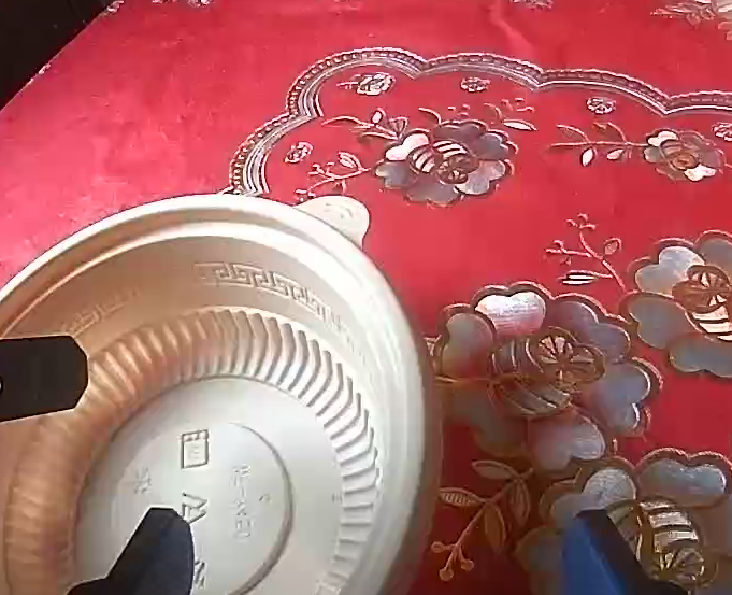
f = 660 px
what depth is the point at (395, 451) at 117 mm
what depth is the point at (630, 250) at 192 mm
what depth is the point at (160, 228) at 177 mm
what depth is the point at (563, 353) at 175 mm
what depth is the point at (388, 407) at 125 mm
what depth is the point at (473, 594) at 143 mm
